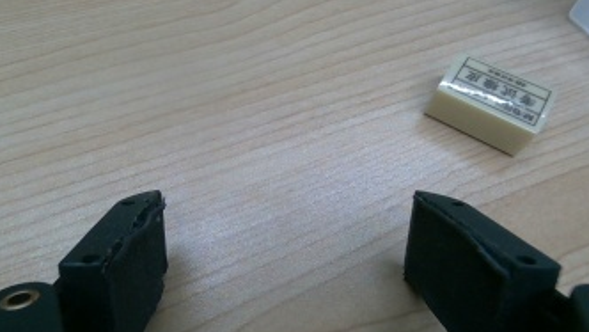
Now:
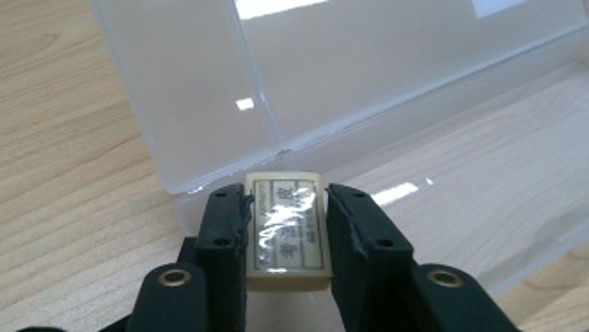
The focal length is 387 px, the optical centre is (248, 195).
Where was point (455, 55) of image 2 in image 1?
out of view
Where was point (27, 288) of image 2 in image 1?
[439, 40]
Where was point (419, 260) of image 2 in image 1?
out of view
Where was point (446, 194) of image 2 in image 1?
out of view
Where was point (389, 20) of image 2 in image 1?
out of view
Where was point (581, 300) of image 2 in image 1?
out of view
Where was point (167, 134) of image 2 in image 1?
out of view
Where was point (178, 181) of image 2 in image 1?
out of view
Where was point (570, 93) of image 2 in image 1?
out of view
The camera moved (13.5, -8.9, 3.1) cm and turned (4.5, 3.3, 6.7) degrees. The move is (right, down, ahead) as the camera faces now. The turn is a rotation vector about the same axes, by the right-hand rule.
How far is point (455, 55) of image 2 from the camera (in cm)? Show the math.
Match in image 1: out of view, so can't triangulate
Depth by eye ~ 16.0 cm
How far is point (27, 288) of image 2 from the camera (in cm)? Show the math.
Match in image 1: (439, 40)
Lens distortion: small
Without the rotation = (439, 40) rotated by (-4.5, -3.3, -6.7) degrees = (391, 59)
Shift in x = 391 - 27 = 364 px
Pixels from centre = 391 - 248 = 143 px
Depth = (focal length * move right - pixels from centre * move ahead) / shift = (387 * 13.5 - 143 * 3.1) / 364 = (5224.5 - 443.3) / 364 = 4781.2 / 364 = 13.1 cm
